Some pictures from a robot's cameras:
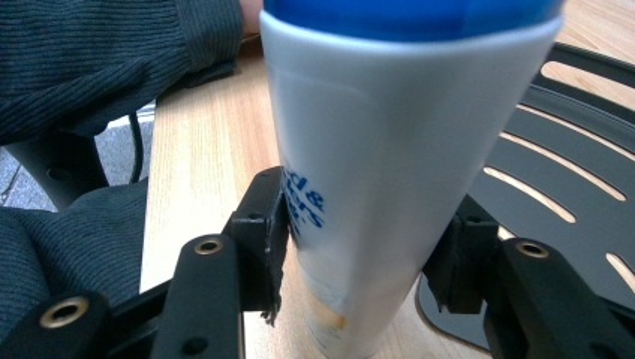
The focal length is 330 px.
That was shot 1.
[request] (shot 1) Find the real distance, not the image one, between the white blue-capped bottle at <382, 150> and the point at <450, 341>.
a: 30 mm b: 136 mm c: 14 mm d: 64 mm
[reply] b
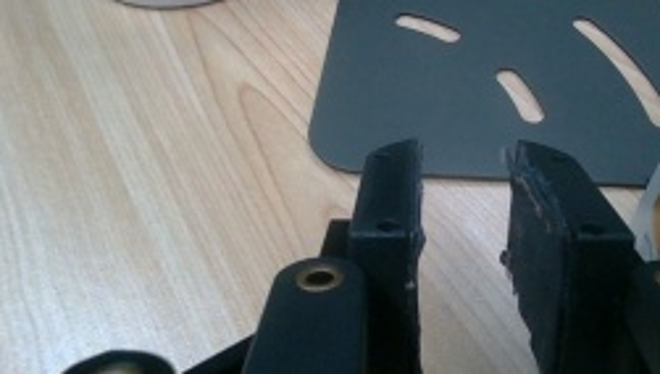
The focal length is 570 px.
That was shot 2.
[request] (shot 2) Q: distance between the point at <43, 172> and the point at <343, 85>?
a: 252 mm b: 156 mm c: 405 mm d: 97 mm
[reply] d
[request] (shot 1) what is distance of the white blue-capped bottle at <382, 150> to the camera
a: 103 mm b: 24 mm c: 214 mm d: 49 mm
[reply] d
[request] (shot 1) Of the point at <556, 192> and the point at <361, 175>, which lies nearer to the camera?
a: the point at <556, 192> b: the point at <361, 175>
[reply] b
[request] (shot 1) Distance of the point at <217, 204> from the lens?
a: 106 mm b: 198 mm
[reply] b
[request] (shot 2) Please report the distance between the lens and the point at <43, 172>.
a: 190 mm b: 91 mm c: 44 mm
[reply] a
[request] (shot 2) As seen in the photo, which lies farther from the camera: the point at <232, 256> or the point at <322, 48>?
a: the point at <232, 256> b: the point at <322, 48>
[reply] b
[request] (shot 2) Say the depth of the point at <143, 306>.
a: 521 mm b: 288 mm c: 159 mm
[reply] c
